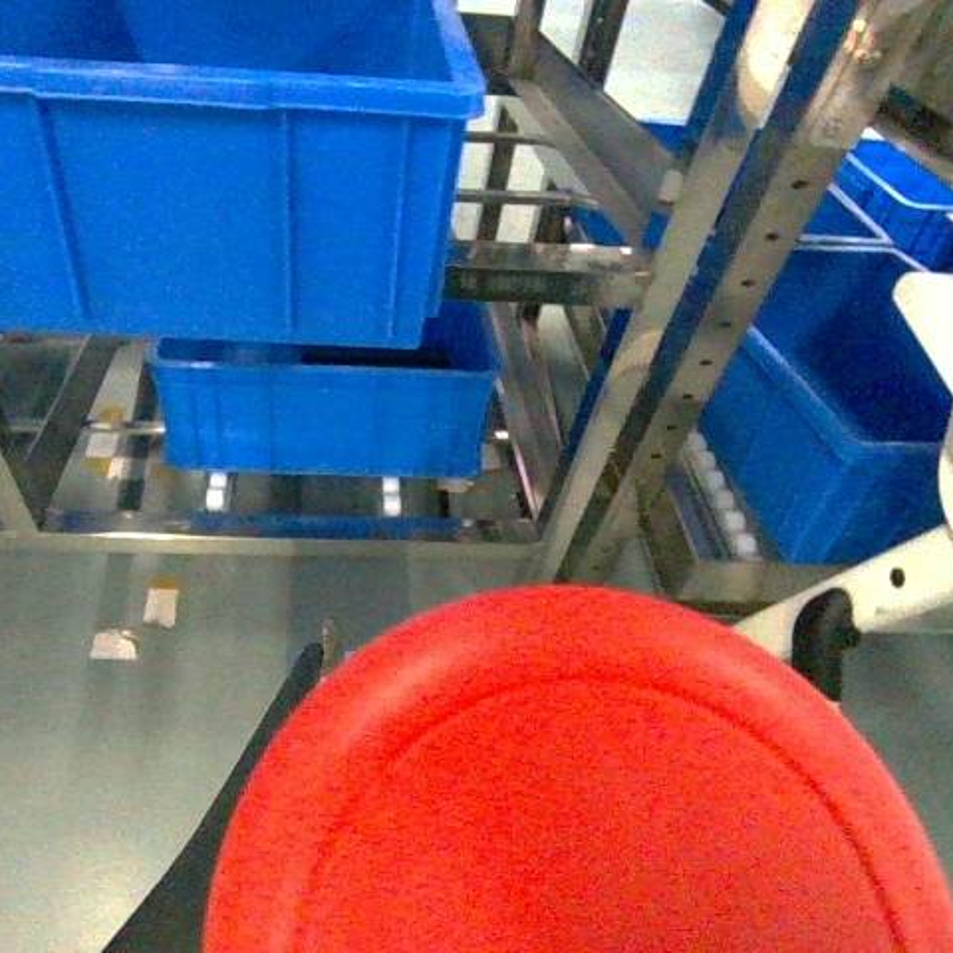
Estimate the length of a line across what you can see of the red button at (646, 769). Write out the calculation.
True size ≈ 6.9 cm
Edge pixels: (255, 769), (886, 769)
Apparent size = 886 − 255 = 631 px
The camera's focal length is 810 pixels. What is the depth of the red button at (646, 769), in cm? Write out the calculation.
Depth = focal length × true size ÷ apparent size = 810 × 6.9 ÷ 631 = 8.9 cm
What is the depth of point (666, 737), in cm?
8.9
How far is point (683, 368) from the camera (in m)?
0.82
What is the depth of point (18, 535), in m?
0.97
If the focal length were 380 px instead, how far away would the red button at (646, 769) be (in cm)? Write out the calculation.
Depth = focal length × true size ÷ apparent size = 380 × 6.9 ÷ 631 = 4.2 cm
